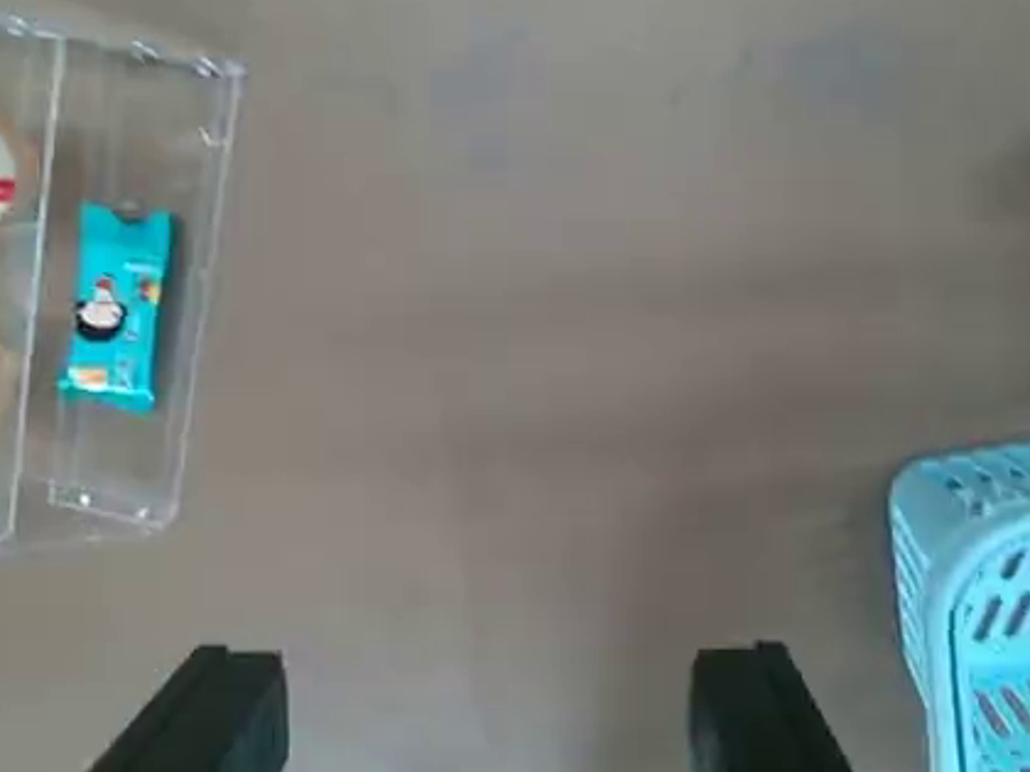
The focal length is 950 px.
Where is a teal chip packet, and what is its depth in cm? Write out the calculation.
Location: (123, 246)
Endpoints: (106, 402), (130, 215)
Apparent span = sqrt((130 - 106)^2 + (402 - 215)^2) = 189 px
Real span ≈ 11.9 cm
Depth = focal length * real span / apparent span = 950 * 11.9 / 189 = 59.8 cm
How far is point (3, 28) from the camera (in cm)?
58.4
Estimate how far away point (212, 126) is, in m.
0.597
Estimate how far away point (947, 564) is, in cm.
48.1
